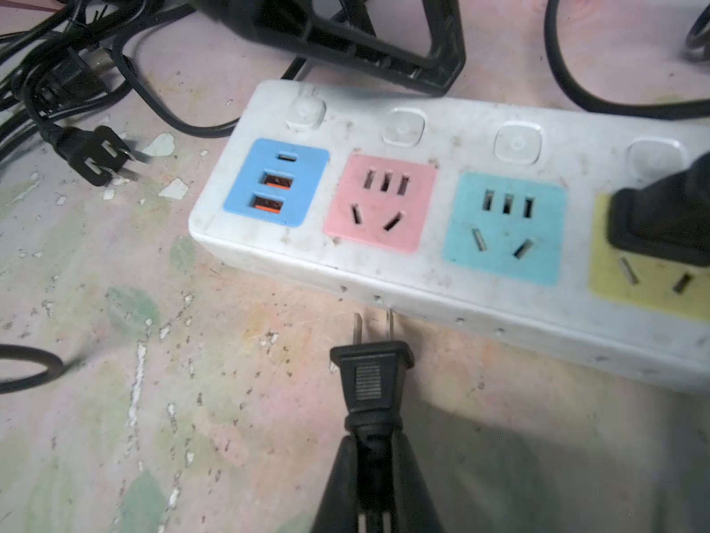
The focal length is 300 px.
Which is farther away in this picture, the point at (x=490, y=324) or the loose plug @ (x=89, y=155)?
The loose plug @ (x=89, y=155)
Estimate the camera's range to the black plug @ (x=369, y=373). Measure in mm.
93 mm
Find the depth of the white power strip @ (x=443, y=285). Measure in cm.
9.3 cm
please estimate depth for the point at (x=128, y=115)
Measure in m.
0.197 m
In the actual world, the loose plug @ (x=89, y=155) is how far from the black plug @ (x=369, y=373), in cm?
18.8 cm
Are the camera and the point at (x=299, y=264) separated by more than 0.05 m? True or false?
True
